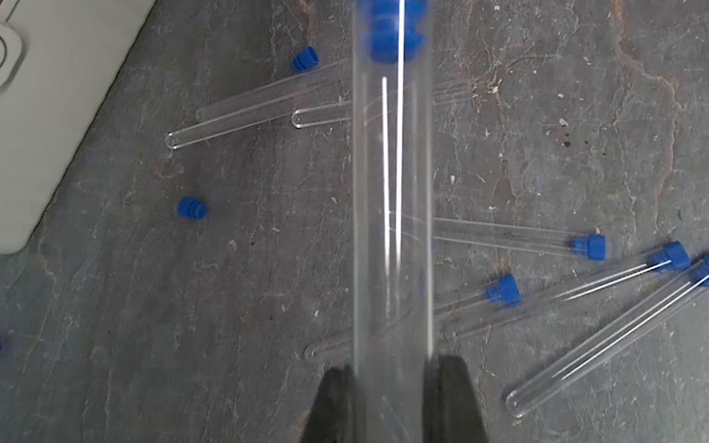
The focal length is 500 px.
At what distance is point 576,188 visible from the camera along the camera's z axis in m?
0.335

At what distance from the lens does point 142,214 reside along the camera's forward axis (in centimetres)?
45.8

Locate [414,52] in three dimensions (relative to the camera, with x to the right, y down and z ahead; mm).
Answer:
(11, -28, 83)

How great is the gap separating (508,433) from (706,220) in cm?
17.9

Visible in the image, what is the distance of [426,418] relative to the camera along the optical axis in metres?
0.092

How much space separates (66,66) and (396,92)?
440 millimetres

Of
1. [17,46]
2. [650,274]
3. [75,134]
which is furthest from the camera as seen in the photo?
[75,134]

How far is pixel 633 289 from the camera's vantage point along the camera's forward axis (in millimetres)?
319

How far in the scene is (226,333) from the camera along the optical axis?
0.417 meters

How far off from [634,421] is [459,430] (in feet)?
0.957

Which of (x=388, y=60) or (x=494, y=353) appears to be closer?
(x=388, y=60)

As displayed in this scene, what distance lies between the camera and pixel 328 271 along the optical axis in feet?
1.287

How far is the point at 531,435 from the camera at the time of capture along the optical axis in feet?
1.100

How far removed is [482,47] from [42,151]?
1.271 feet

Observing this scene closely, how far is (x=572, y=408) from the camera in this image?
0.328m

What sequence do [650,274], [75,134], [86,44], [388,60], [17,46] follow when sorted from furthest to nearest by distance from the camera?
[75,134] → [86,44] → [17,46] → [650,274] → [388,60]

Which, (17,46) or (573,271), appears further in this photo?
(17,46)

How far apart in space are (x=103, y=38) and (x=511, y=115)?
0.365 metres

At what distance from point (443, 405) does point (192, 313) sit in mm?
375

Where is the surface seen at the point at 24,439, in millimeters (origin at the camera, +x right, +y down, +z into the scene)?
(-274, 164, 475)

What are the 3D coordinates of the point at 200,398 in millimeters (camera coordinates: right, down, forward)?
(-115, 121, 420)

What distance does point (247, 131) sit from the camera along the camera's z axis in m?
0.430

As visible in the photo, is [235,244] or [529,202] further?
[235,244]
